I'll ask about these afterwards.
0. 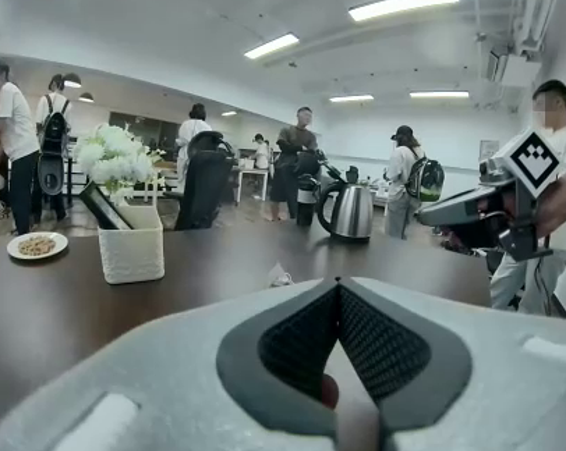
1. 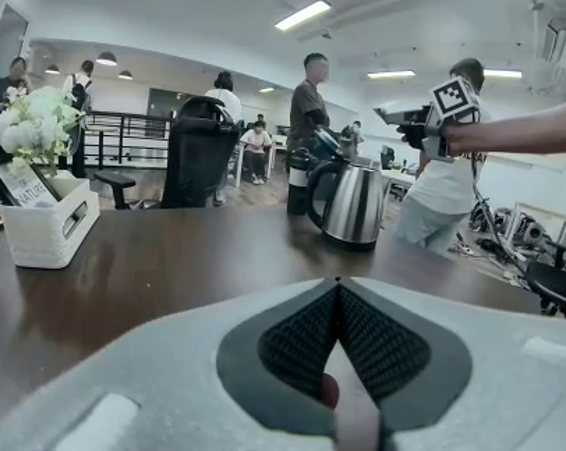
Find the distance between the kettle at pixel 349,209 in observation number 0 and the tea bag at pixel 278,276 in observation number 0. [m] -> 0.39
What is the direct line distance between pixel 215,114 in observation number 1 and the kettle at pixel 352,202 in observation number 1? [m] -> 0.81
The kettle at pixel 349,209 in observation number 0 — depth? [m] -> 0.72
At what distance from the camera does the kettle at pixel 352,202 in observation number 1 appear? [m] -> 0.48
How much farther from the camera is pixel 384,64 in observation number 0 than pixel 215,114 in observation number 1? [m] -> 2.20
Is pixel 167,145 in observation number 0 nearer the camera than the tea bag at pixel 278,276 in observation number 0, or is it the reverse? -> tea bag at pixel 278,276 in observation number 0
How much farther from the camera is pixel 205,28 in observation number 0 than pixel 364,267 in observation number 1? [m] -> 2.71
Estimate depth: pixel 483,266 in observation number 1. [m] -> 1.83
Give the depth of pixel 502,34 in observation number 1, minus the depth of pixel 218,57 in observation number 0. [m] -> -2.52
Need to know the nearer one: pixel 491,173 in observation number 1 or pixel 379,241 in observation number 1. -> pixel 379,241 in observation number 1
